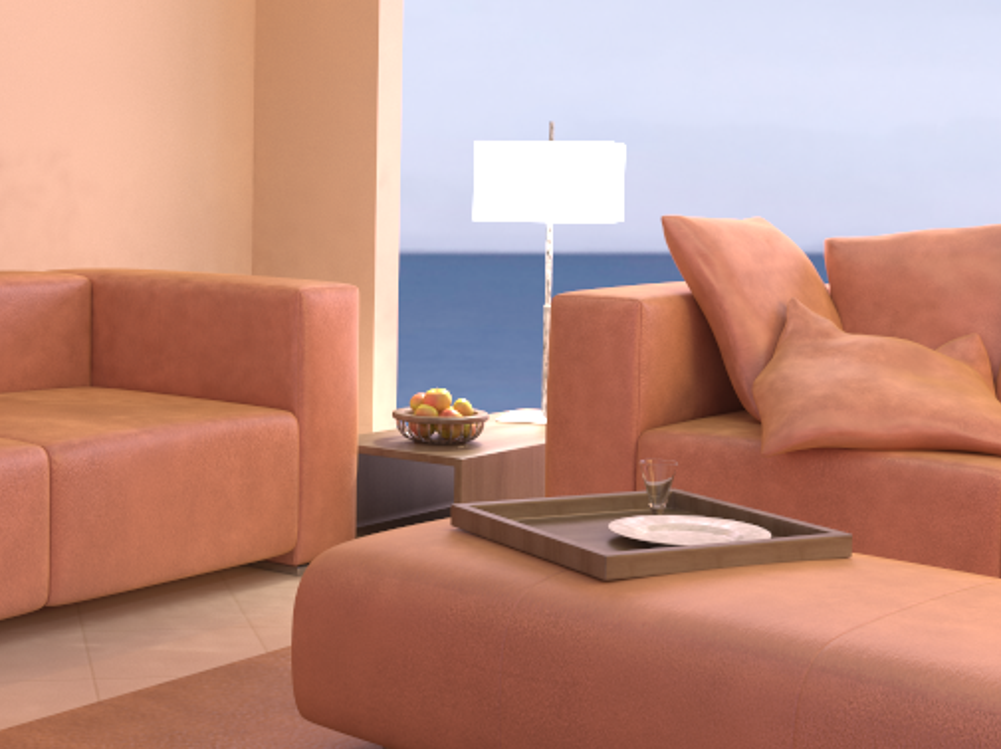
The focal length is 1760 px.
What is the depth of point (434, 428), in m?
4.266
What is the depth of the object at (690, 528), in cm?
266.1
